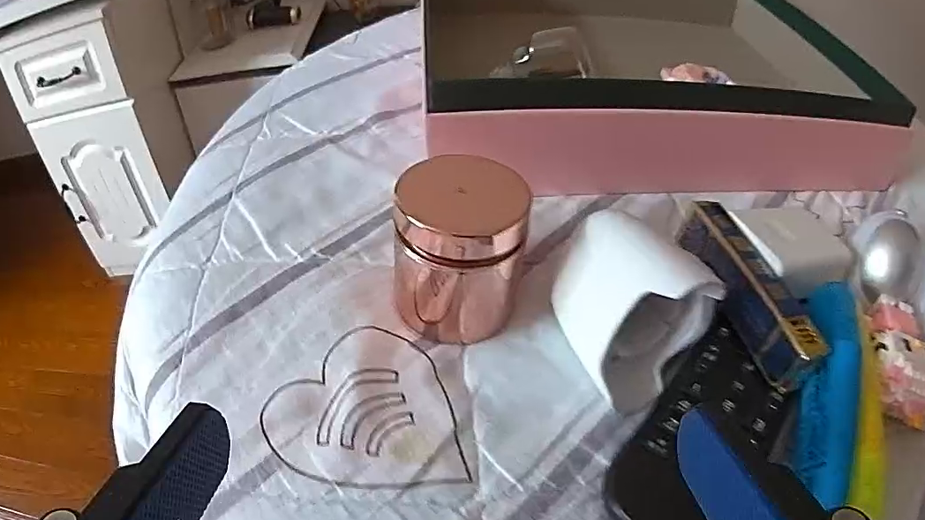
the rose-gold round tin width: 4.1 cm
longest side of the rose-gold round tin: 6.5 cm
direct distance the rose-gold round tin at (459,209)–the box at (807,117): 18.9 cm
